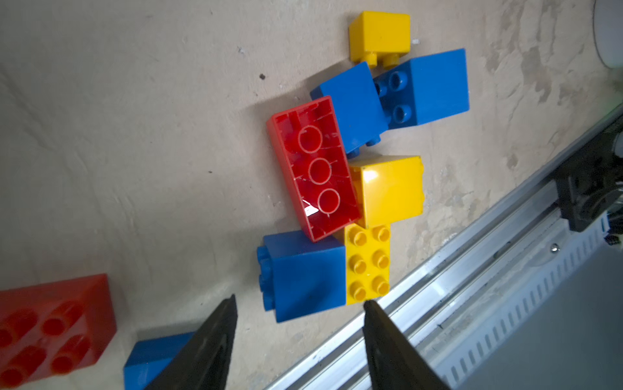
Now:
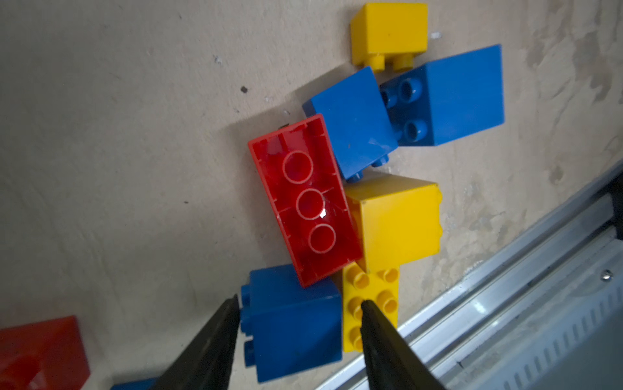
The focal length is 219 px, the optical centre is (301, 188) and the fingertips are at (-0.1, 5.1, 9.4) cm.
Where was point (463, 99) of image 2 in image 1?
[439, 89]
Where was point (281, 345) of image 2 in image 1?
[296, 289]
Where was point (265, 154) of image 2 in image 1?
[283, 128]
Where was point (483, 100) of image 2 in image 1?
[453, 90]
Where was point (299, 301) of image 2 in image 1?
[312, 251]
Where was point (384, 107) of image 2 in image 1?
[377, 95]
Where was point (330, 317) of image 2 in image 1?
[336, 266]
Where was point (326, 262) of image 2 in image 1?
[332, 222]
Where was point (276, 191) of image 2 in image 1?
[292, 159]
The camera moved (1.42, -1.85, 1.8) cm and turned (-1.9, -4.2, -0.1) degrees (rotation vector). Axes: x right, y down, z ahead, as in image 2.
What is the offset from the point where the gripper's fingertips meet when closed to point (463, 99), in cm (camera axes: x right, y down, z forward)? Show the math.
Same point in image 1: (439, 89)
Lens distortion: small, but non-square pixels can throw off triangulation
Estimated depth ≈ 9.2 cm
Right of the camera ≈ 6.9 cm
Down from the camera ≈ -3.5 cm
Offset = (right, down, depth) − fingertips = (6.9, -3.5, 9.2) − (-0.1, 5.1, 9.4) = (7.0, -8.6, -0.2) cm
Between the fingers? no
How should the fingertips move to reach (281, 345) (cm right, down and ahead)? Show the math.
Same point in image 1: (296, 289)
Lens distortion: small
Corrected for the turn = (296, 289) rotated by (1.9, 4.2, 0.1) degrees = (312, 280)
Shift in y = 280 − 345 = -65 px
Pixels from centre = 280 − 188 = 92 px
Depth = (focal length × move down − pixels from centre × move ahead) / shift = (219 × (-1.85) − 92 × 1.8) / (-65) = (-405.15 − 165.6) / (-65) = -570.75 / (-65) = 8.8 cm
Right of the camera ≈ -0.8 cm
Down from the camera ≈ 5.9 cm
Offset = (right, down, depth) − fingertips = (-0.8, 5.9, 8.8) − (-0.1, 5.1, 9.4) = (-0.7, 0.8, -0.6) cm
Between the fingers? yes
